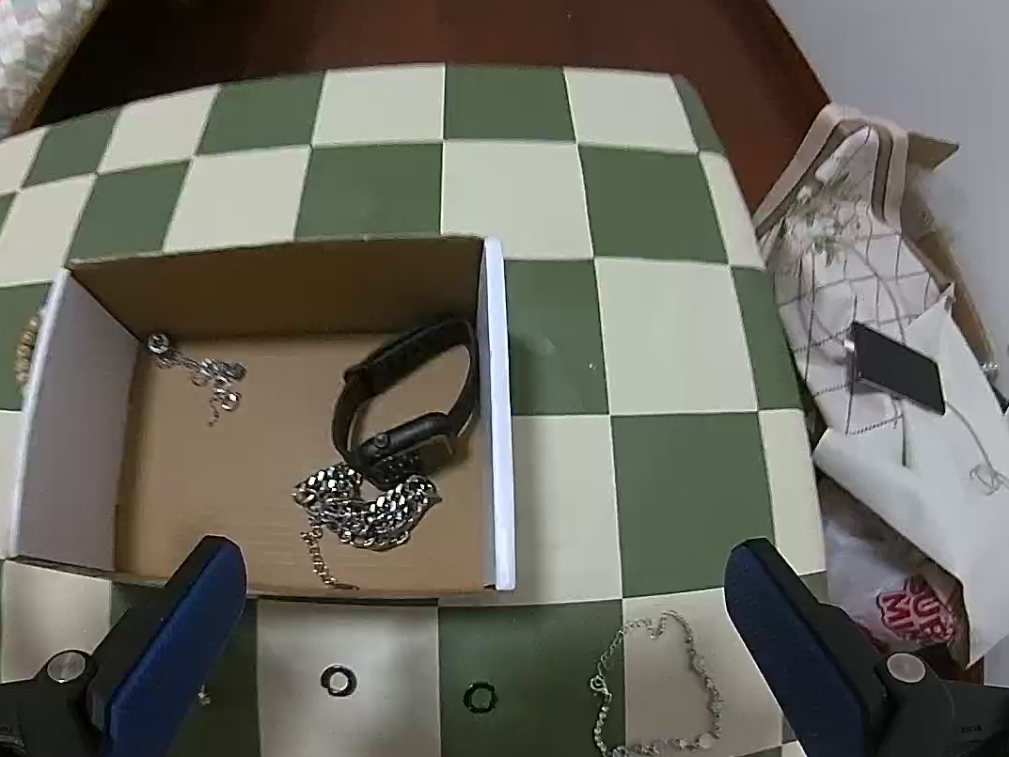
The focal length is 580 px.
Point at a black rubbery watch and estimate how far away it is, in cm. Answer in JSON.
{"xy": [417, 444], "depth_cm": 21.0}
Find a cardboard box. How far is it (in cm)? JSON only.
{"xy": [124, 474], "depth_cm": 22.9}
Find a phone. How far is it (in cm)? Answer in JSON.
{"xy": [888, 363], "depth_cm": 52.9}
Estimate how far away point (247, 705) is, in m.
0.20
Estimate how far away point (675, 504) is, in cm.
23.8
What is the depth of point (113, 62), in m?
0.95
